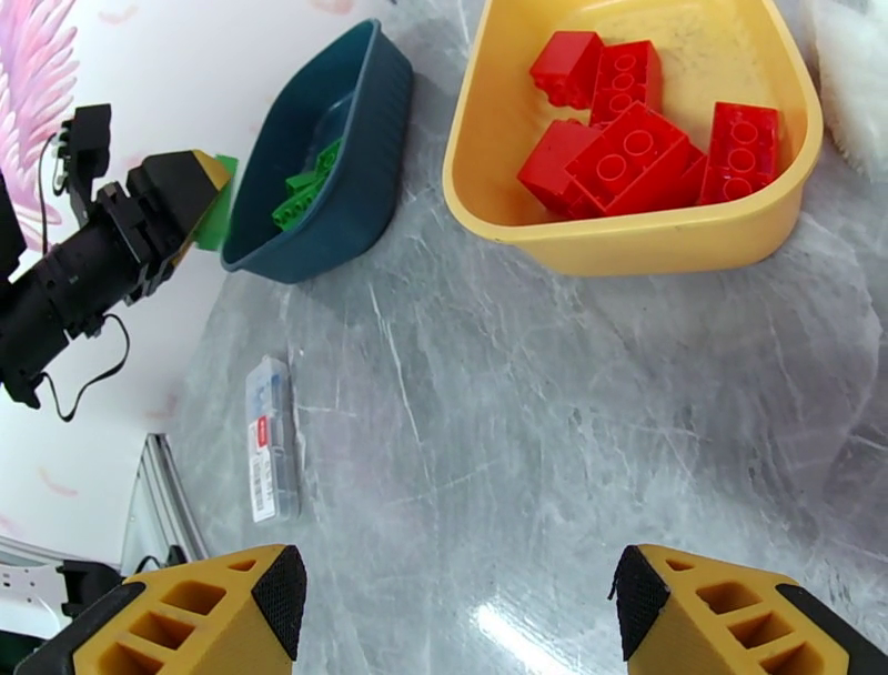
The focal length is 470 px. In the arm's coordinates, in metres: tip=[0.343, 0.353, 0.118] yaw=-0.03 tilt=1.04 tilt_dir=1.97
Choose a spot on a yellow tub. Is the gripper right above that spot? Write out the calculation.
Yellow tub: pixel (726, 50)
Where the gripper would land: (615, 546)
Gap right in the picture: about 0.123 m
Gap up in the picture: about 0.235 m
Picture right, in the arm's axes = (cos(yaw), sin(yaw)) = (cos(-0.03), sin(-0.03)) = (1.000, -0.030)
Picture up, in the arm's axes = (-sin(yaw), cos(yaw)) = (0.030, 1.000)
Move = gap right * picture right + gap up * picture up = 0.123 * (1.000, -0.030) + 0.235 * (0.030, 1.000) = (0.130, 0.231) m
Goal = tip + move = (0.343, 0.353) + (0.130, 0.231) = (0.473, 0.584) m
Distance to move = sqrt(0.130^2 + 0.231^2) = 0.265 m
Lined up (within 0.02 m)? 0.265 >= 0.02, so no
